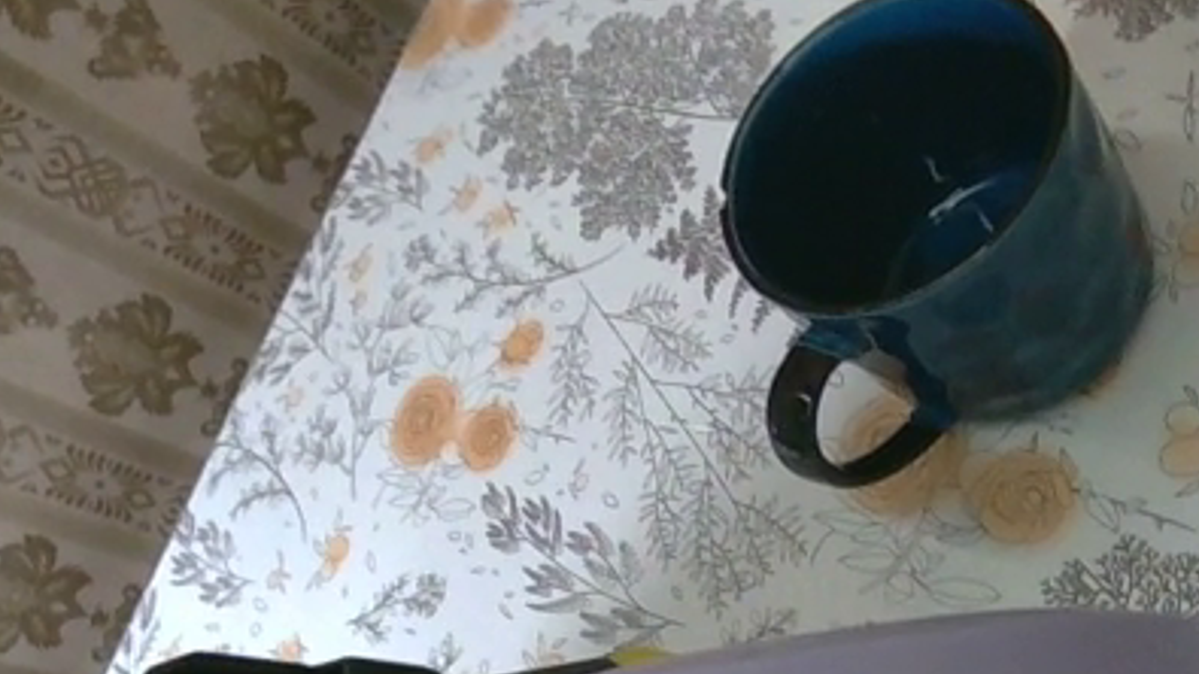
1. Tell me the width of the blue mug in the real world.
0.086 metres.
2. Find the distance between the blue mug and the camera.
0.346 metres.
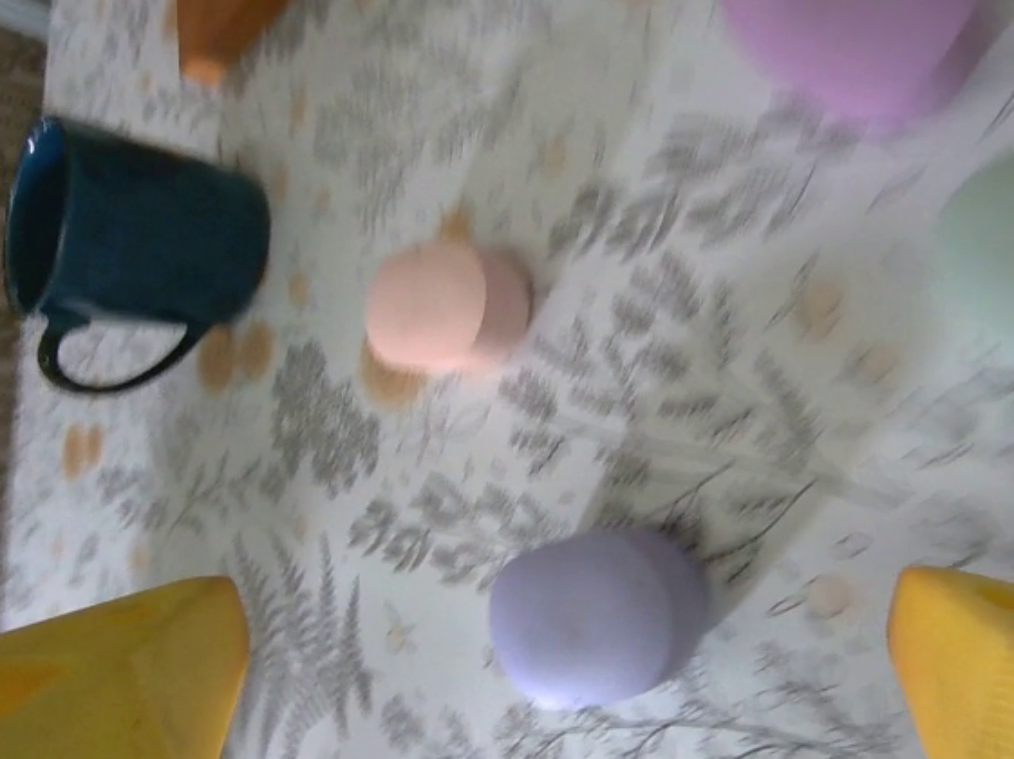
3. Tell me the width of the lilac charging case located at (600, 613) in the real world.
0.039 metres.
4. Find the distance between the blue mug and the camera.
0.286 metres.
